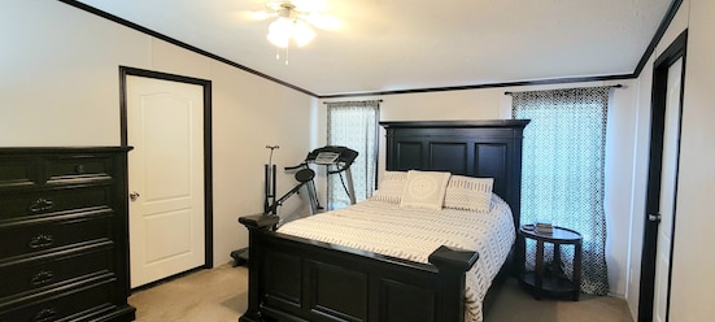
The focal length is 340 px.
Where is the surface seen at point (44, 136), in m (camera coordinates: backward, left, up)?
(-2.63, 2.30, 0.18)

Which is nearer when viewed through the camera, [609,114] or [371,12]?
[371,12]

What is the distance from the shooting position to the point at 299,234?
2.51 metres

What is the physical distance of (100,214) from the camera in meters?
2.51

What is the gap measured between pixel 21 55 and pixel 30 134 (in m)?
0.56

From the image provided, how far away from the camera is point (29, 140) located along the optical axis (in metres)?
2.56

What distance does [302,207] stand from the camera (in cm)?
494

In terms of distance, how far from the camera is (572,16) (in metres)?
2.04

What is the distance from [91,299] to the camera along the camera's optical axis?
2.50 meters

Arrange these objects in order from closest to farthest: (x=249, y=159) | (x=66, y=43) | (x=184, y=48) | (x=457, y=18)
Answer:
1. (x=457, y=18)
2. (x=66, y=43)
3. (x=184, y=48)
4. (x=249, y=159)

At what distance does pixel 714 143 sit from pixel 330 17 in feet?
7.24

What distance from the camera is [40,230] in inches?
88.9

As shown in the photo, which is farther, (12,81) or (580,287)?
(580,287)

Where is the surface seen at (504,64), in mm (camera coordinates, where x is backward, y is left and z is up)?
(-3019, -1323, 870)

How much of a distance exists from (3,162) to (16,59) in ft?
2.91

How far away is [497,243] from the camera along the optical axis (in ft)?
8.50

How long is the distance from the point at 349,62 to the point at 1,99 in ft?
8.66

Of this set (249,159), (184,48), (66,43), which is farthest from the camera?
(249,159)

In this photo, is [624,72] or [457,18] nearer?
[457,18]

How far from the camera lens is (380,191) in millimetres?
3727

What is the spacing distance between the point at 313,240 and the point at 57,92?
2.25 m

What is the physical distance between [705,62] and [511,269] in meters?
2.56

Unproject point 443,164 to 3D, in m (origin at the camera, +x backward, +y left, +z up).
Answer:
(-3.79, -0.96, -0.04)
